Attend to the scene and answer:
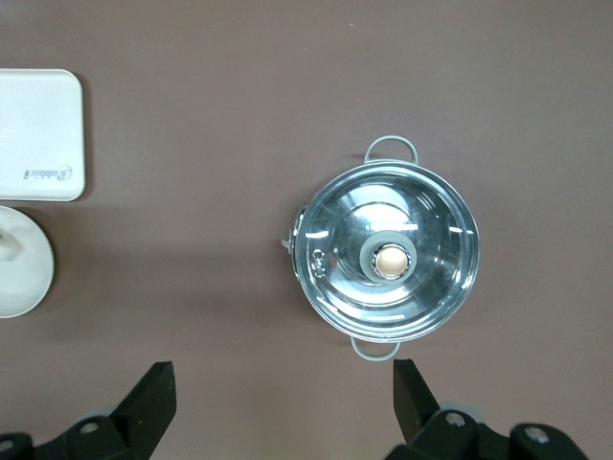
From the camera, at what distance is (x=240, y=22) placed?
0.596 metres

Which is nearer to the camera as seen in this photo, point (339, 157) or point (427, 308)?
point (427, 308)

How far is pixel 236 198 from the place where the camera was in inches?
24.52

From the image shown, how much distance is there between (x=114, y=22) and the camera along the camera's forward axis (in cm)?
61.1

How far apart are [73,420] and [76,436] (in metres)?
0.748

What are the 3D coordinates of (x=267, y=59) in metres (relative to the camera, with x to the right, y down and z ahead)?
(-0.067, -0.278, 0.599)

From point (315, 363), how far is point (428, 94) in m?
0.483

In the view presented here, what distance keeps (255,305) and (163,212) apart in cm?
22.4

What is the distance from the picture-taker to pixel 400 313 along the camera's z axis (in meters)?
0.527

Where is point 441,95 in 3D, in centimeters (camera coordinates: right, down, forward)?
(21.0, -21.6, 58.5)

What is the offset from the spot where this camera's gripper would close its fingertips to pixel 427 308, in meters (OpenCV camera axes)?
(0.176, 0.046, 0.350)

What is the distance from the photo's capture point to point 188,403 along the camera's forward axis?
0.661 metres

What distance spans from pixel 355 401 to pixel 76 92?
0.713m

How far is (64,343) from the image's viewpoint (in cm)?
66.8

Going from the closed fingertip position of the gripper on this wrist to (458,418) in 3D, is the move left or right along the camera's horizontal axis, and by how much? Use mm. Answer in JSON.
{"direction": "right", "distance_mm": 53}

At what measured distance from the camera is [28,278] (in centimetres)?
65.5

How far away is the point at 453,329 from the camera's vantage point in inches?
24.31

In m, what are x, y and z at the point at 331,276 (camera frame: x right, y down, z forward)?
(0.032, 0.063, 0.521)

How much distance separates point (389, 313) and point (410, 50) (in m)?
0.410

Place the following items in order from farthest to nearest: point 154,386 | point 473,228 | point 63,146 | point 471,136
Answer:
point 63,146 → point 471,136 → point 473,228 → point 154,386

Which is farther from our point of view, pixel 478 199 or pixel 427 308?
pixel 478 199

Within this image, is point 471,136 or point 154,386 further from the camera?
point 471,136

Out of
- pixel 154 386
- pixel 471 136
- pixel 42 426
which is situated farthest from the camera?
pixel 42 426

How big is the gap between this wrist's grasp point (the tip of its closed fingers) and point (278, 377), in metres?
0.521

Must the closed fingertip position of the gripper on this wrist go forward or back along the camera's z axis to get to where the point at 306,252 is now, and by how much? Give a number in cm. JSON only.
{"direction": "forward", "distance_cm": 33.9}

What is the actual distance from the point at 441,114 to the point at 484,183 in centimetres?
13.0

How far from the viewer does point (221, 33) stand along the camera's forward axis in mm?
600
